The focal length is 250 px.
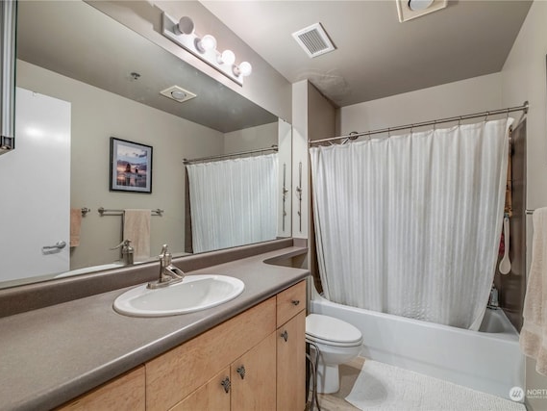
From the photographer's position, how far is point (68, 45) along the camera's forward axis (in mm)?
1016

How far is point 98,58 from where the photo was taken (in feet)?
3.65

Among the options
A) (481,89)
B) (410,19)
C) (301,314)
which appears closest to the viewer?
(301,314)

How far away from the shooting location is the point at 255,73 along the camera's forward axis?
6.42 ft

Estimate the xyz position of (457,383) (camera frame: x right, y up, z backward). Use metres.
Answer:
(1.24, -1.21, -1.67)

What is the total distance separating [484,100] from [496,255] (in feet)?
4.82

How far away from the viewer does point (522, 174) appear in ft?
5.42

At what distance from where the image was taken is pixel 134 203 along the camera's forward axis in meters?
1.25

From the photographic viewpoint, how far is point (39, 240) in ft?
3.05

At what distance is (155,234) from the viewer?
4.36ft

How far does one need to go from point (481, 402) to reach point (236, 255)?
5.81 ft

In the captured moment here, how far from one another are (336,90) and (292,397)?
8.40ft

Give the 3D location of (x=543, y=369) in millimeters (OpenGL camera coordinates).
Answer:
(1024, -620, -938)

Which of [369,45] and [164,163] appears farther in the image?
[369,45]

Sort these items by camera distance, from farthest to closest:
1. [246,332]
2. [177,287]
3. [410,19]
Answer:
[410,19]
[177,287]
[246,332]

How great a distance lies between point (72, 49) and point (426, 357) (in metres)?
2.71

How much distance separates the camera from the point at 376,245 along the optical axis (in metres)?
2.03

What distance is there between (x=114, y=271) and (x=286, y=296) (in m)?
0.79

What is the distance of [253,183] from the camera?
2.16 m

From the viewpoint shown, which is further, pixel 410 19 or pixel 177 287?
pixel 410 19

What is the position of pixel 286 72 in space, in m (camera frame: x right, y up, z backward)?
(0.12, 1.19, -2.22)

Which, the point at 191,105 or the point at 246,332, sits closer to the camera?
the point at 246,332

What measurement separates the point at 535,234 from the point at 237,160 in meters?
1.78
